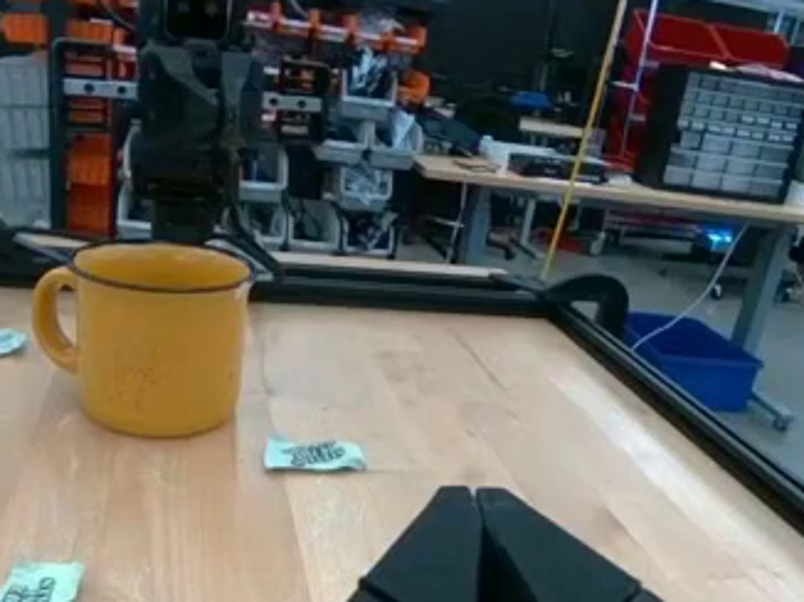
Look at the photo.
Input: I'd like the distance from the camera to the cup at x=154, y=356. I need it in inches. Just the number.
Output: 18.1
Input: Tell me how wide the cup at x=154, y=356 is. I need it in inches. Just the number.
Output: 5.1
